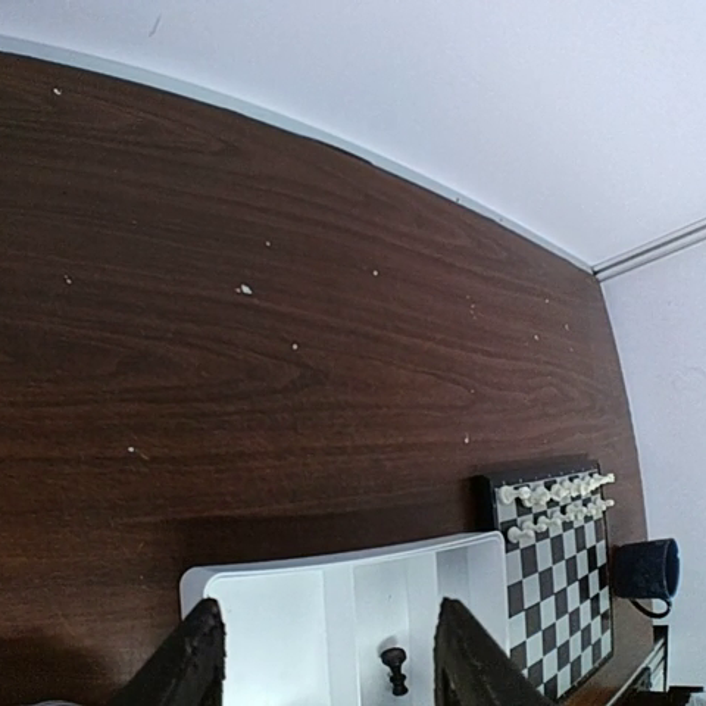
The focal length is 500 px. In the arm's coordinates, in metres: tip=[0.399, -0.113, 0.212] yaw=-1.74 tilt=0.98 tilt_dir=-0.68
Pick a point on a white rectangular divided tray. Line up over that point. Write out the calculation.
White rectangular divided tray: pixel (311, 621)
Where the gripper would land: (119, 571)
Offset right in the image: about 0.130 m
Offset up in the image: about -0.031 m
Image right, in the arm's axes = (cos(yaw), sin(yaw)) = (cos(-1.74), sin(-1.74)) = (-0.168, -0.986)
Image up, in the arm's axes = (-sin(yaw), cos(yaw)) = (0.986, -0.168)
Move = offset right * image right + offset up * image up = 0.130 * (-0.168, -0.986) + (-0.031) * (0.986, -0.168) = (-0.052, -0.123) m
Goal = tip + move = (0.399, -0.113) + (-0.052, -0.123) = (0.347, -0.236) m
Length of the move = sqrt((-0.052)^2 + (-0.123)^2) = 0.134 m
Already lined up (within 0.02 m)? 0.134 >= 0.02, so no
